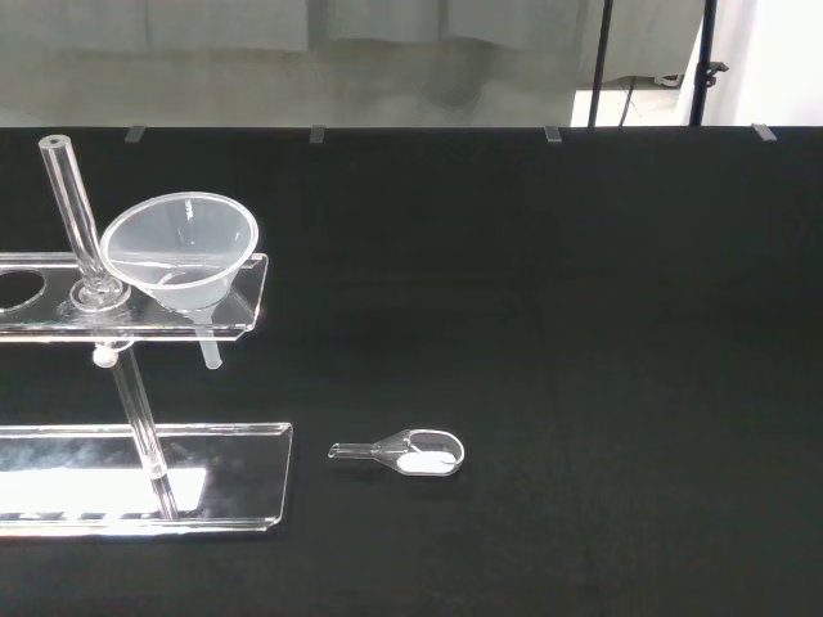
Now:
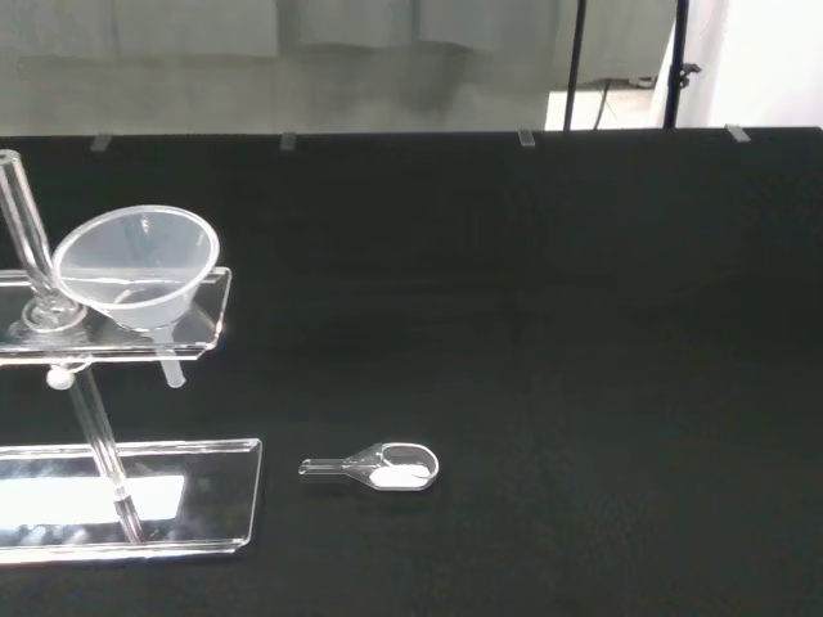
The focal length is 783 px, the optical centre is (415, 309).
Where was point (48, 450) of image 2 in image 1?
[87, 429]
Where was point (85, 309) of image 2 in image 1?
[130, 290]
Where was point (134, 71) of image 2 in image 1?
[166, 65]
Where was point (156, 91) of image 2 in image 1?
[186, 86]
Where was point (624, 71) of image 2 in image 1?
[649, 69]
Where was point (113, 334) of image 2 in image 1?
[156, 315]
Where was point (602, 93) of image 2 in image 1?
[627, 91]
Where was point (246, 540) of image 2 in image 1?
[277, 519]
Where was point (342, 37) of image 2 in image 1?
[371, 34]
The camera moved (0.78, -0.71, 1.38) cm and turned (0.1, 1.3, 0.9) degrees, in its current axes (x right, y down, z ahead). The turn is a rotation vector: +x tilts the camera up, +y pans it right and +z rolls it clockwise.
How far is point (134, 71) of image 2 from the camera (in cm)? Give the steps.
Match in image 1: (166, 65)
Lens distortion: small
Corrected for the turn = (166, 65) rotated by (-0.1, -1.3, -0.9) degrees = (143, 69)
Parallax in x = 143 - 134 = 9 px, too small to triangulate
Estimated depth ~ 138.3 cm
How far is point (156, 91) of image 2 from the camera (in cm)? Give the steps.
Match in image 1: (186, 86)
Lens distortion: small
Corrected for the turn = (186, 86) rotated by (-0.1, -1.3, -0.9) degrees = (163, 90)
Parallax in x = 163 - 156 = 7 px, too small to triangulate
Estimated depth ~ 141.5 cm
